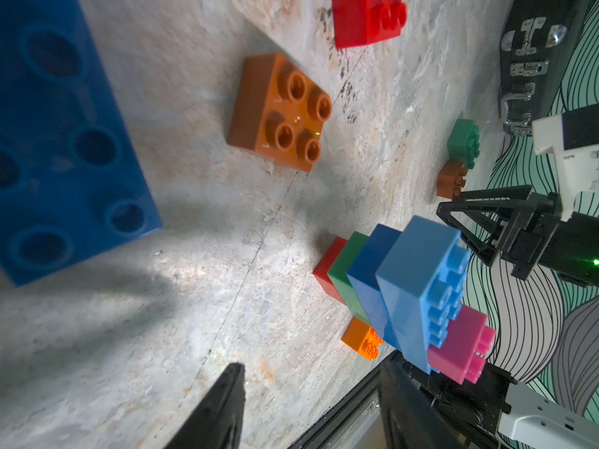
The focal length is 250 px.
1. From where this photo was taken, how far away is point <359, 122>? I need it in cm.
Roughly 16.3 cm from the viewpoint.
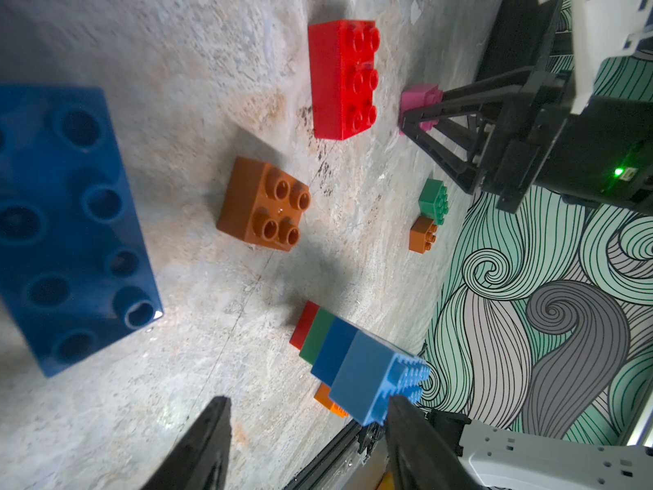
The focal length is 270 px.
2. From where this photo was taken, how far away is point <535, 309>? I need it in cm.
Roughly 68.9 cm from the viewpoint.
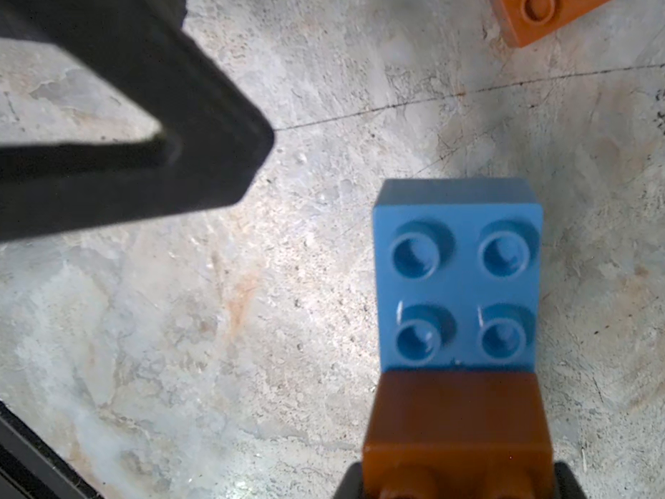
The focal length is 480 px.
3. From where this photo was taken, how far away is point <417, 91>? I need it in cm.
Roughly 15.0 cm from the viewpoint.
